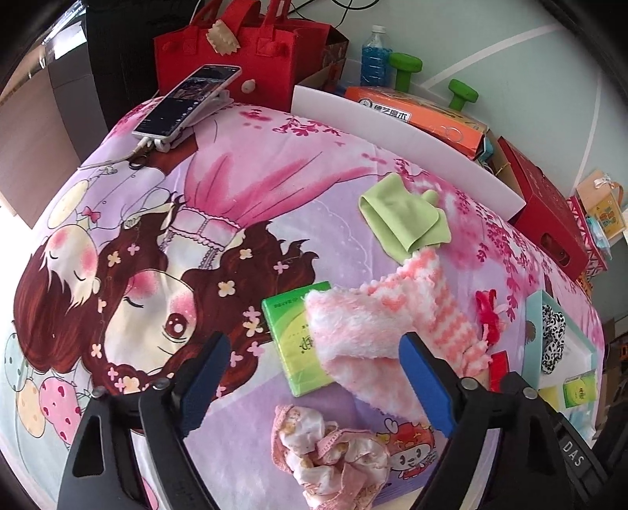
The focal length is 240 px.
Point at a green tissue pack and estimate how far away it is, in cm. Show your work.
Pixel: (296, 339)
Opposite edges: (294, 289), (325, 386)
Size in the image = sqrt((325 - 294)^2 + (386 - 289)^2) = 102 px
True size: about 6.2 cm
Distance from the camera = focal length * true size / size in the image = 240 * 6.2 / 102 = 14.6 cm
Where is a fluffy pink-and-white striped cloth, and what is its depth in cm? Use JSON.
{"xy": [377, 330], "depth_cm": 12.6}
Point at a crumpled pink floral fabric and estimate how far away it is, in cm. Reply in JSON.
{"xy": [326, 451], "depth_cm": 10.5}
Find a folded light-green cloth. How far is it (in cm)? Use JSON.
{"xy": [404, 224], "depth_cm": 19.2}
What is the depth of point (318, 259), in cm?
18.7
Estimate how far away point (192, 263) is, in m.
0.166
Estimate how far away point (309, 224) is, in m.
0.200
